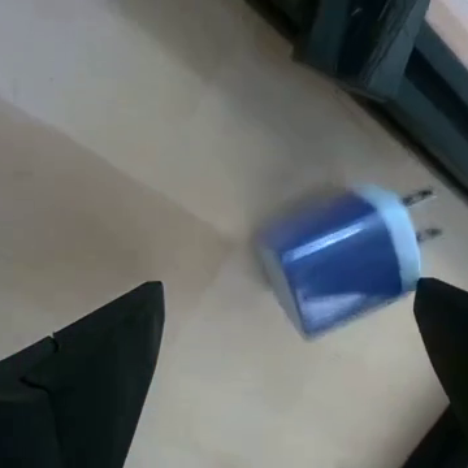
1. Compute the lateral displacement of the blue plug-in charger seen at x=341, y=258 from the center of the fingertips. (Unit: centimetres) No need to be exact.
right 1 cm
